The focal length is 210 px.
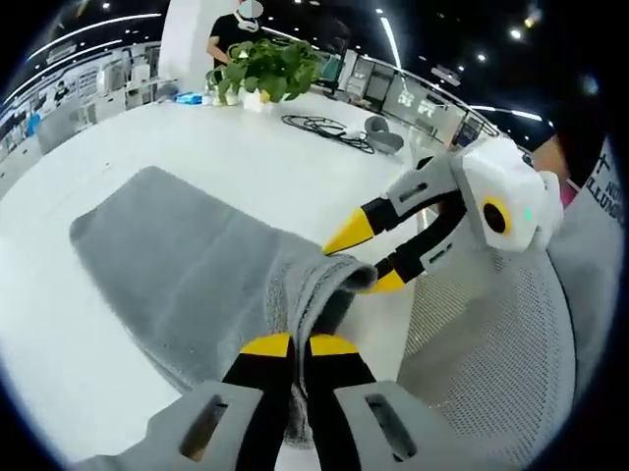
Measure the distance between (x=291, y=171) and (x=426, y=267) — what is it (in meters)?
0.28

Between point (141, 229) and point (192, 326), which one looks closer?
point (192, 326)

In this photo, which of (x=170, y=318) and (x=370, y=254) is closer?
(x=170, y=318)

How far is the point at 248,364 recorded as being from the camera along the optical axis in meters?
0.07

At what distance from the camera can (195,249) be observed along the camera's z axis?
0.18 m

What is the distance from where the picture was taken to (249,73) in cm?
47.3

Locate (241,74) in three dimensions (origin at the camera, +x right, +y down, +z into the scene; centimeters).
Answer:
(-20.4, -51.3, 47.0)

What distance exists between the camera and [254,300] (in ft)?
0.54

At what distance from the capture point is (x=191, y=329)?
0.13 m

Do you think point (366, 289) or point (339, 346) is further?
point (366, 289)

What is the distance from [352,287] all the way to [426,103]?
243.78 inches

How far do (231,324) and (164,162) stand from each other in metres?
0.33

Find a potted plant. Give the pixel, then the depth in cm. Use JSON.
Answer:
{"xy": [266, 70], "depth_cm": 46.9}

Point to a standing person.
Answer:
(231,20)

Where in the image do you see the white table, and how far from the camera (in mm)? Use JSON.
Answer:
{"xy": [198, 147], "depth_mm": 361}

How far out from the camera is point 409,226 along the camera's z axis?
341 mm

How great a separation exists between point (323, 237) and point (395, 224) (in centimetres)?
12.1

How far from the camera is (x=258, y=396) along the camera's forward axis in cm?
5.2

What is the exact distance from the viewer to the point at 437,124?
4156mm

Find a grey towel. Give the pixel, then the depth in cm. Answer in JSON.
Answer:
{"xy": [178, 264], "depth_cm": 16.6}

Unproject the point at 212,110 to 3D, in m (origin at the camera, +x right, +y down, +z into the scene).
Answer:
(-0.335, -0.459, 0.582)
